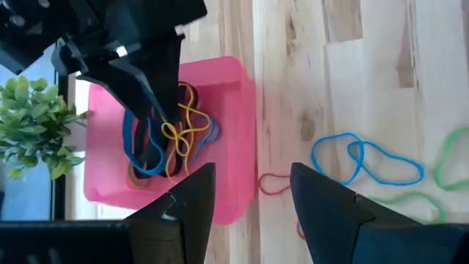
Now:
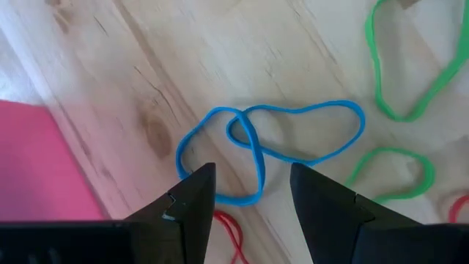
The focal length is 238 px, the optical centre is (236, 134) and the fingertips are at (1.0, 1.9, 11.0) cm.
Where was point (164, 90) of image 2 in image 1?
[324, 109]
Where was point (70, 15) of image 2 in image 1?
[295, 48]
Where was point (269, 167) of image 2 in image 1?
[359, 174]
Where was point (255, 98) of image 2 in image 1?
[370, 137]
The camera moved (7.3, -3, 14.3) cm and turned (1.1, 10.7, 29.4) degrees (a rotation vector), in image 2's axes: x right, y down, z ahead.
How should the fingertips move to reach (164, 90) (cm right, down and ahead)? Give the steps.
Match in image 1: (324, 109)
Lens distortion: small
Without the rotation = (324, 109) rotated by (-1.1, -10.7, -29.4) degrees = (257, 87)
Shift in x = 257 - 164 = 93 px
Pixels from centre = 257 - 236 = 21 px
Depth = (focal length · move right - pixels from centre · move ahead) / shift = (238 · 7.3 - 21 · 14.3) / 93 = (1737.4 - 300.3) / 93 = 1437.1 / 93 = 15.5 cm
Right of the camera = (x - centre x) · depth / focal length = (164 - 236) · 15.5 / 238 = -4.7 cm
Down from the camera = (y - centre y) · depth / focal length = (90 - 134) · 15.5 / 238 = -2.9 cm
Offset = (right, down, depth) - fingertips = (-4.7, -2.9, 15.5) - (1.0, 1.9, 11.0) = (-5.7, -4.8, 4.5) cm
Between the fingers? no
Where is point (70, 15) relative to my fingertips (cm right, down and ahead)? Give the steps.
Match in image 1: (295, 48)
Lens distortion: small
Without the rotation = (295, 48) rotated by (-1.1, -10.7, -29.4) degrees = (204, 47)
Shift in x = 204 - 70 = 134 px
Pixels from centre = 204 - 236 = -32 px
Depth = (focal length · move right - pixels from centre · move ahead) / shift = (238 · 7.3 - (-32) · 14.3) / 134 = (1737.4 - (-457.6)) / 134 = 2195 / 134 = 16.4 cm
Right of the camera ≈ -11.6 cm
Down from the camera ≈ -8.3 cm
Offset = (right, down, depth) - fingertips = (-11.6, -8.3, 16.4) - (1.0, 1.9, 11.0) = (-12.6, -10.2, 5.4) cm
Between the fingers? no
